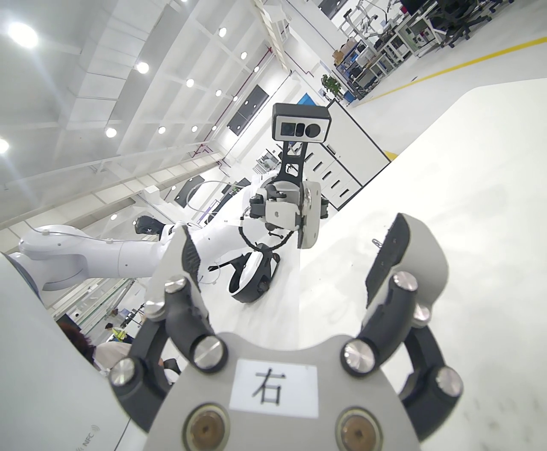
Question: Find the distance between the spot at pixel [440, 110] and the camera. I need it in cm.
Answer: 220.6 centimetres

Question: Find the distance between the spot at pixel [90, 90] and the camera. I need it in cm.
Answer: 279.7 centimetres

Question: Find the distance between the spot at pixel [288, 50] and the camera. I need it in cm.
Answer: 588.2 centimetres

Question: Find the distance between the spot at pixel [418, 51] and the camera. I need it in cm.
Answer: 455.5 centimetres

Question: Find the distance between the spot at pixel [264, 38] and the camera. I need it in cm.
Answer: 564.8 centimetres

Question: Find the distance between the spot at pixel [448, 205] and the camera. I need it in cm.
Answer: 29.7 centimetres

